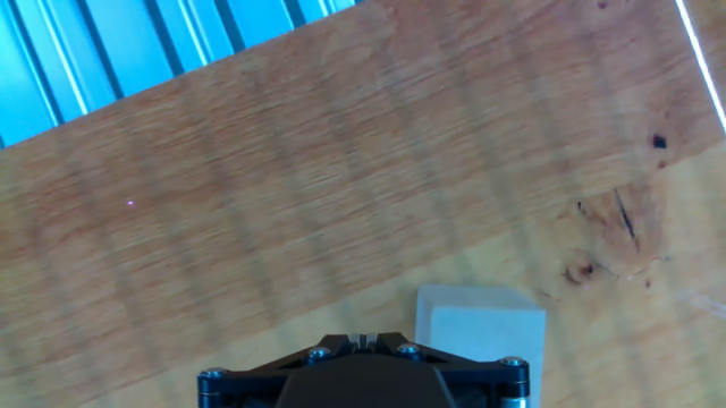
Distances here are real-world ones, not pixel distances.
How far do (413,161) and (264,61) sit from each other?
0.108m

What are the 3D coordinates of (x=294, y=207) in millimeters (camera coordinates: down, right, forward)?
(-2, -45, 314)

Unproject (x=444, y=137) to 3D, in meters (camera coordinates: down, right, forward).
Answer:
(-0.045, 0.047, 0.313)

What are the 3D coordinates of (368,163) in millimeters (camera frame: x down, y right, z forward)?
(-29, 0, 313)

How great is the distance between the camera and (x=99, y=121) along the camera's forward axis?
309 millimetres

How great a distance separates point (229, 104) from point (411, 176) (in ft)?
0.387

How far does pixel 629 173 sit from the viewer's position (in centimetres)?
31.6

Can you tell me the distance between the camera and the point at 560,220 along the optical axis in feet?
1.040

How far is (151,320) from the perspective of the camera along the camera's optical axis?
31.6 centimetres

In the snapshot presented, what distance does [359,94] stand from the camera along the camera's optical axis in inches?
12.22

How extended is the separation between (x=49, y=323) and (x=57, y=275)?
0.030 metres

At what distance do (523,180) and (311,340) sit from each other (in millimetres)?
164

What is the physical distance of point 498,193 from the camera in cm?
31.6

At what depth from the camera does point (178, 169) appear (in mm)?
311

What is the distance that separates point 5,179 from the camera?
310mm

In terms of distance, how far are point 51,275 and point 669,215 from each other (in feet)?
1.251

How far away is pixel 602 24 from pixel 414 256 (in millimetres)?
181

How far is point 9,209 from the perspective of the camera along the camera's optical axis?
0.311 metres
